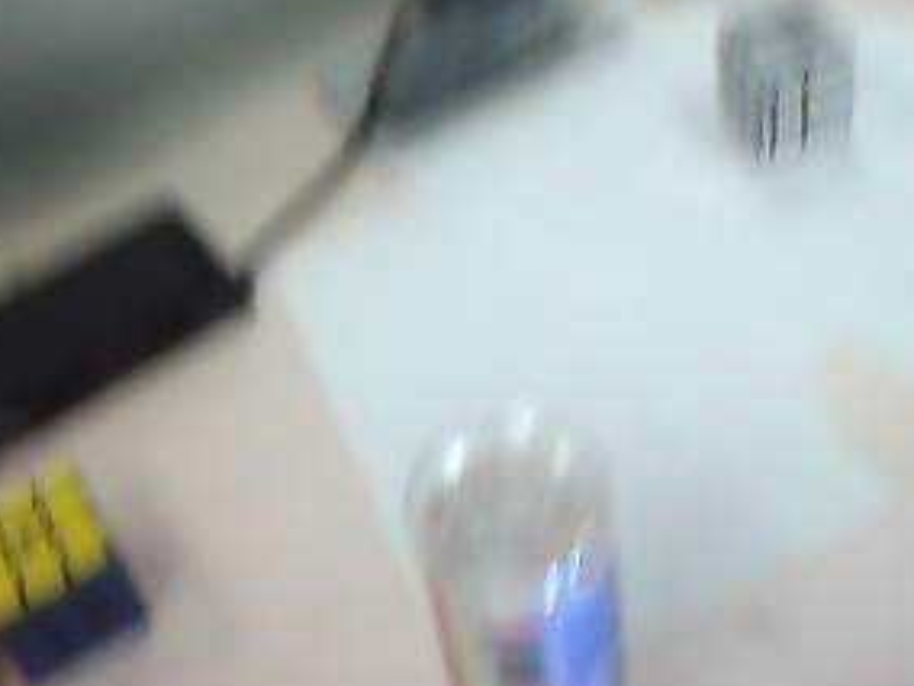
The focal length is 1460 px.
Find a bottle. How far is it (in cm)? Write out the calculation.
Position in the image: (503, 494)
Edge pixels: (442, 645), (616, 599)
Size in pixels = √((616 - 442)² + (645 - 599)²) = 180 px
Real size ≈ 5.8 cm
Depth = focal length × real size / size in pixels = 1460 × 5.8 / 180 = 47.0 cm
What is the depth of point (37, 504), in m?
0.649
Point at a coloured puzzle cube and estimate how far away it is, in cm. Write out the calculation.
Position in the image: (46, 581)
Edge pixels: (0, 491), (85, 654)
Size in pixels = √((85 - 0)² + (654 - 491)²) = 184 px
Real size ≈ 8.1 cm
Depth = focal length × real size / size in pixels = 1460 × 8.1 / 184 = 64.3 cm
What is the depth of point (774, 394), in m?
0.715
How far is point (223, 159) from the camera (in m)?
0.881
